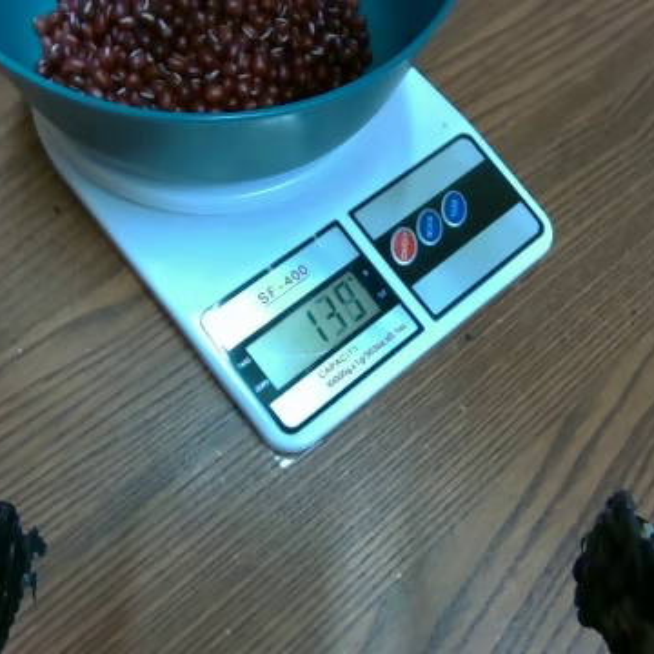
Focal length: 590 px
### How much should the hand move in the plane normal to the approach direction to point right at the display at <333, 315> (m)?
right 0.007 m, down 0.023 m

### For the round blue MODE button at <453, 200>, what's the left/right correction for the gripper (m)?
right 0.057 m

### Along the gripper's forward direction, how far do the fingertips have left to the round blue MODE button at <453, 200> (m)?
0.174 m

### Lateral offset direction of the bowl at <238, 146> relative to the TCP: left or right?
left

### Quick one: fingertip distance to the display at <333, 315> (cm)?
13.7 cm

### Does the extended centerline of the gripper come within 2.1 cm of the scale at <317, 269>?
yes

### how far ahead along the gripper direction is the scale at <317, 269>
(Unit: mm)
145 mm

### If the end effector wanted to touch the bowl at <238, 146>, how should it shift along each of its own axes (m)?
left 0.022 m, up 0.045 m, forward 0.104 m

